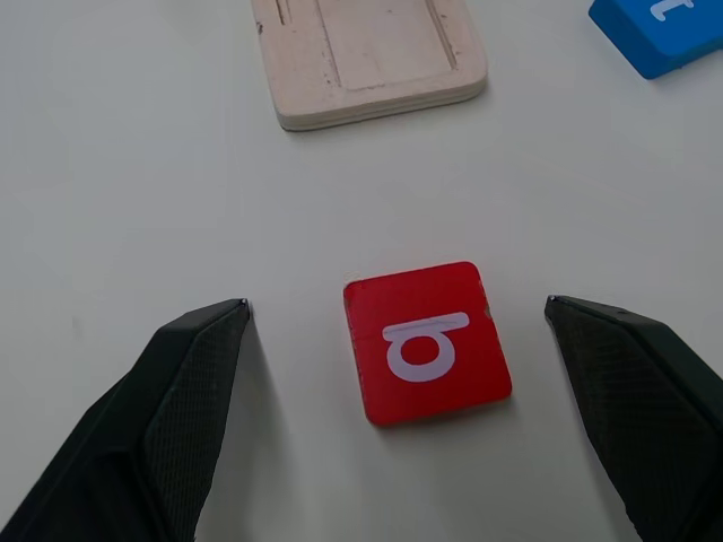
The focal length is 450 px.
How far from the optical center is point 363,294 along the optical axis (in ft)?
0.334

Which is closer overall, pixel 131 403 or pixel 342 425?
pixel 131 403

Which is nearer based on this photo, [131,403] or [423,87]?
[131,403]

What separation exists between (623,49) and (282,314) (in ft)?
0.435

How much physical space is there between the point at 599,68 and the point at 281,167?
10.6cm

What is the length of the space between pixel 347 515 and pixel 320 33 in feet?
0.434

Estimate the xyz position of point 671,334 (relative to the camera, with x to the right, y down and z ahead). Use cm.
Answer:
(5.2, 1.1, 7.2)

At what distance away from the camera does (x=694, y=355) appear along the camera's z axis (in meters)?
0.068

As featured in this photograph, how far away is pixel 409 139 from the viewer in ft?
0.434

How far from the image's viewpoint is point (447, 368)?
9.7 cm

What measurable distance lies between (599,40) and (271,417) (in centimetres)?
15.3

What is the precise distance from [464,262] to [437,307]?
1.3 centimetres

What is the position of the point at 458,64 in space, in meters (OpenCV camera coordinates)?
(0.030, -0.061, 0.131)

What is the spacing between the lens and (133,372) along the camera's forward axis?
6.6 cm

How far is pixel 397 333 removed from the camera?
99 mm

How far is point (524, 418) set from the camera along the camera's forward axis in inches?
4.10

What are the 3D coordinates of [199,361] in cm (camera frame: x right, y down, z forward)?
(-2.6, 1.5, 7.3)

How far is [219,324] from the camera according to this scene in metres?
0.083

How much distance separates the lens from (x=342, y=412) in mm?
104

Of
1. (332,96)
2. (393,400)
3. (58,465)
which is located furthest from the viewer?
(332,96)

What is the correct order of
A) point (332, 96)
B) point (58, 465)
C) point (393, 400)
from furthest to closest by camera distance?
point (332, 96) → point (393, 400) → point (58, 465)

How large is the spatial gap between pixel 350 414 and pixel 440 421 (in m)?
0.021

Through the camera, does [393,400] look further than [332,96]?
No
